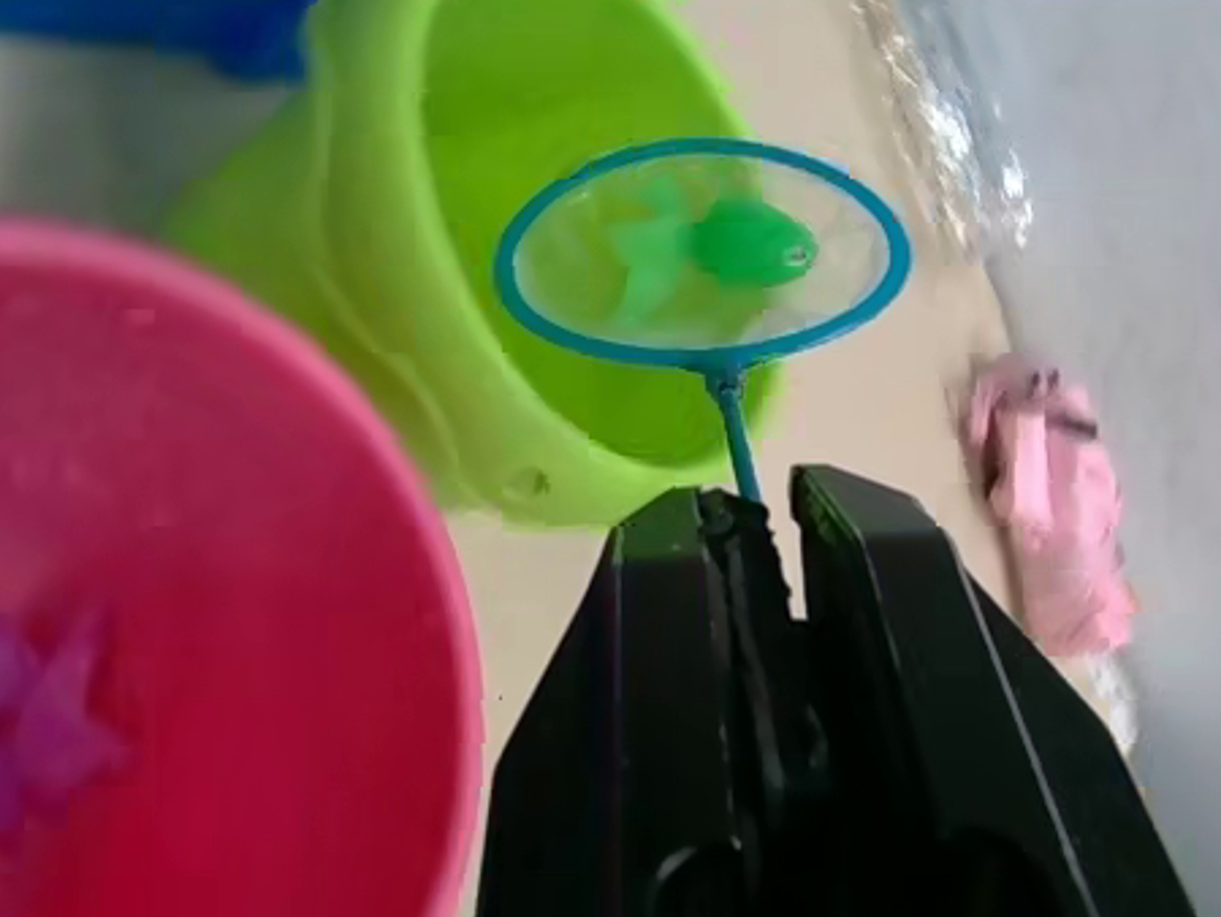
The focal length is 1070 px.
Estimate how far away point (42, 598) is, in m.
0.186
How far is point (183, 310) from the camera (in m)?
0.145
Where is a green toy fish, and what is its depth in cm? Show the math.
Position in the image: (744, 240)
Opposite edges: (622, 262), (793, 218)
Size in the image = sqrt((793 - 622)**2 + (262 - 218)**2) = 177 px
Real size ~ 3.4 cm
Distance from the camera = focal length * real size / size in the image = 1070 * 3.4 / 177 = 20.6 cm
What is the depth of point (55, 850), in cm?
18.4
